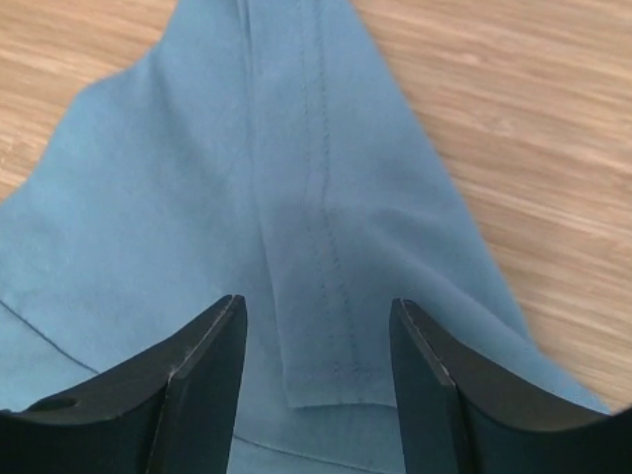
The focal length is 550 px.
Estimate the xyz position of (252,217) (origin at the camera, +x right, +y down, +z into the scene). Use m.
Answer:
(-0.021, -0.006, 0.182)

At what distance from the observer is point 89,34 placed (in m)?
0.20

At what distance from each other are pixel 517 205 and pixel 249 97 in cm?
9.6

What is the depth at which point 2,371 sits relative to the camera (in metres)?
0.18

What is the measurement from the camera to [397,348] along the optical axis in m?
0.14

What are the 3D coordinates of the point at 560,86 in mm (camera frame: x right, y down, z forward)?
(79, -48, 175)

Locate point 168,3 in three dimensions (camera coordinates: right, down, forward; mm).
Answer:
(-54, -86, 203)

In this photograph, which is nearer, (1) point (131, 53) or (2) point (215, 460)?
(2) point (215, 460)

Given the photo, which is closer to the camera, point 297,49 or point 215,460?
point 215,460

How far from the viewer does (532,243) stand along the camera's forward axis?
6.56 inches

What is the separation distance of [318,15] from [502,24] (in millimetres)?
62

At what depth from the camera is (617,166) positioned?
0.17m

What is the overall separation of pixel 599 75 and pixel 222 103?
0.12 m

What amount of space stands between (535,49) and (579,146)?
3.6 cm

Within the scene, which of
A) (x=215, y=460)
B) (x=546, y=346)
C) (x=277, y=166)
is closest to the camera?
(x=215, y=460)

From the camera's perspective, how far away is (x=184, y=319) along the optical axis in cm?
17.8

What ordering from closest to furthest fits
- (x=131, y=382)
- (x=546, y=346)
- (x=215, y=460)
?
(x=131, y=382), (x=215, y=460), (x=546, y=346)

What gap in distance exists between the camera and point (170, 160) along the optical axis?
0.620 ft

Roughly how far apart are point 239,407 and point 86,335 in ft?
0.19

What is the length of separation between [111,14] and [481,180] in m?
0.15

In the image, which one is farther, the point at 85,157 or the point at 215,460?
the point at 85,157

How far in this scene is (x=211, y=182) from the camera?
0.610 ft

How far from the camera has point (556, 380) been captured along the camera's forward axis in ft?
0.48
